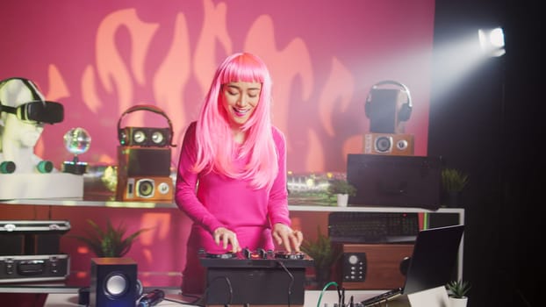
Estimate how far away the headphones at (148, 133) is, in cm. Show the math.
Endpoints: (116, 125), (172, 125)
Physical size ≈ 31.6 cm
Apparent size = 172 - 116 = 56 px
Focal length ≈ 710 px
Depth = focal length · physical size / apparent size = 710 · 31.6 / 56 = 400.6 cm
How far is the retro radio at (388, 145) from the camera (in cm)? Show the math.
Endpoints: (363, 143), (414, 145)
Physical size ≈ 31.4 cm
Apparent size = √((414 - 363)² + (145 - 143)²) = 51 px
Depth = focal length · physical size / apparent size = 710 · 31.4 / 51 = 437.1 cm
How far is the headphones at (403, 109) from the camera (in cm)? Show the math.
Endpoints: (365, 103), (412, 103)
Physical size ≈ 29.6 cm
Apparent size = 412 - 365 = 47 px
Depth = focal length · physical size / apparent size = 710 · 29.6 / 47 = 447.1 cm
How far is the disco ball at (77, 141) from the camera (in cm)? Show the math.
Endpoints: (63, 140), (91, 140)
Physical size ≈ 16.2 cm
Apparent size = 91 - 63 = 28 px
Depth = focal length · physical size / apparent size = 710 · 16.2 / 28 = 410.8 cm
